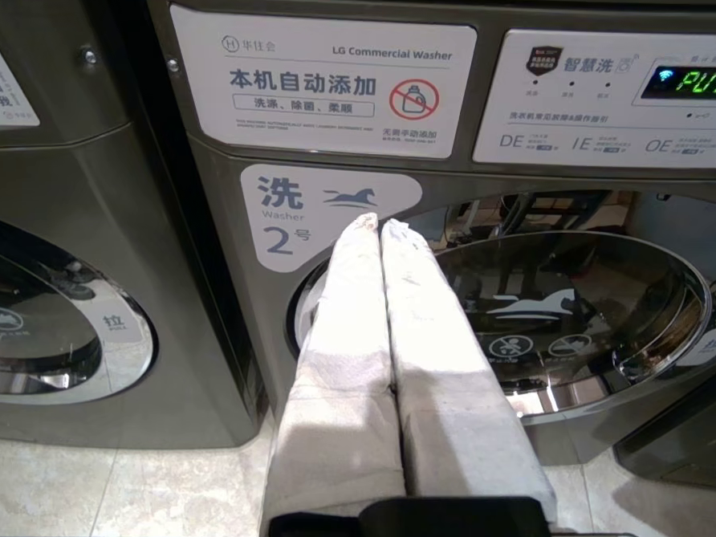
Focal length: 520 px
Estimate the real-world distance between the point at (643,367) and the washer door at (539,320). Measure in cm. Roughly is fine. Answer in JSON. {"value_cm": 20}
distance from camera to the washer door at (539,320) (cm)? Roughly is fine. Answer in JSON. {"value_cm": 62}
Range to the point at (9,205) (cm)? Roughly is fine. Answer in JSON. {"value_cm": 46}
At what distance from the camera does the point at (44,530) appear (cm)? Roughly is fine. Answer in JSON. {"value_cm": 100}
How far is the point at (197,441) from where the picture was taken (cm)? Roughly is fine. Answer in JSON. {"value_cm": 105}
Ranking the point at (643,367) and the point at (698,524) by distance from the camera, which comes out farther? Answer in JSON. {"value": "point at (698,524)"}
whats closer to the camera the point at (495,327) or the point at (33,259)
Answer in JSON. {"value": "point at (33,259)"}
